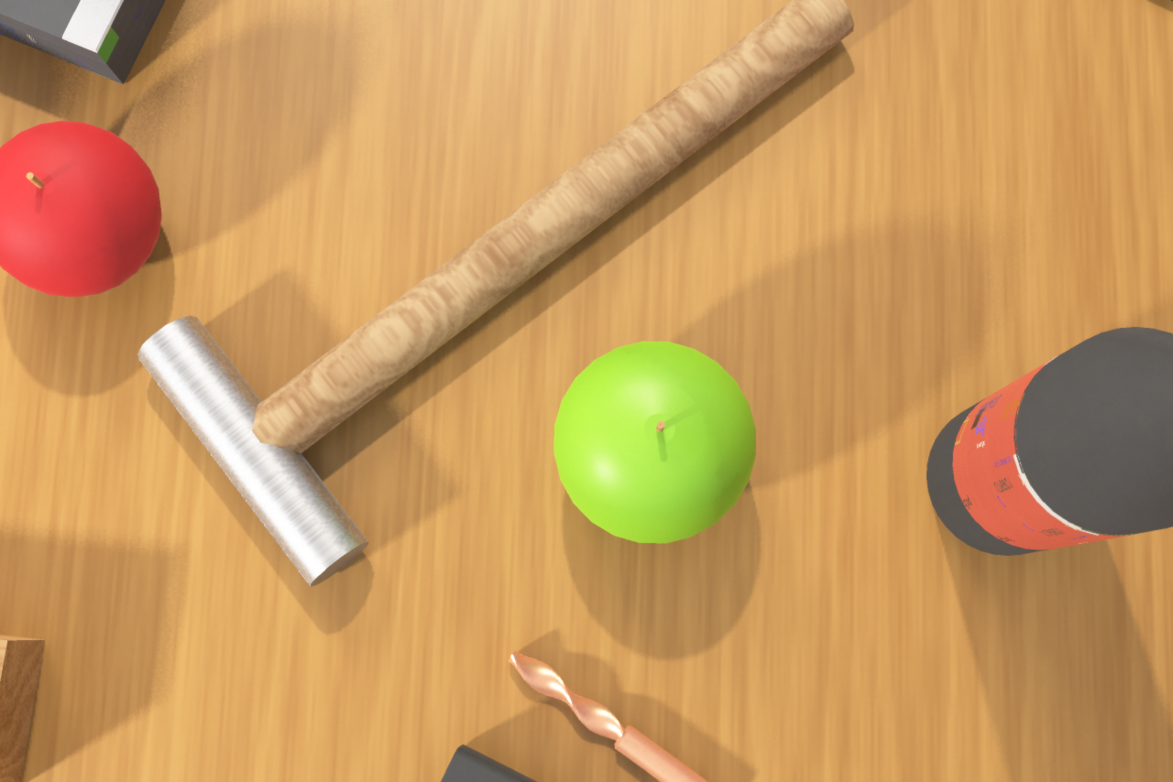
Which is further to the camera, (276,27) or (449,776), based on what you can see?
(276,27)

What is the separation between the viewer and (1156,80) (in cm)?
58.0

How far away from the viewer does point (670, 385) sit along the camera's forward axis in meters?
0.492

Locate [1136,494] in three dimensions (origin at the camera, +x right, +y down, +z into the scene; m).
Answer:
(0.152, 0.029, 0.395)

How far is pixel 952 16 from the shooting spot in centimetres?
58.5

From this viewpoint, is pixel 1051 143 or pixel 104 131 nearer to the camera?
pixel 104 131

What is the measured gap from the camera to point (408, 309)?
1.763 ft

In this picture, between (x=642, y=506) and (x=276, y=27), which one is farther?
(x=276, y=27)

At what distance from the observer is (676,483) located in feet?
1.601

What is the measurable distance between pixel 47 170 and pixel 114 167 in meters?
0.023

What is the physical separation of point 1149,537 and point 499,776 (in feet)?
0.865

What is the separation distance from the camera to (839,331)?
1.845 ft

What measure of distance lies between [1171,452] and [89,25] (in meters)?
0.416

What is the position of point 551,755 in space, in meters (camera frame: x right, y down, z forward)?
(-0.013, 0.137, 0.535)

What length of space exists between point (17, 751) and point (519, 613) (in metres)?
0.191

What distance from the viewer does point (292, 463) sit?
0.530 metres

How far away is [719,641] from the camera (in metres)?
0.542
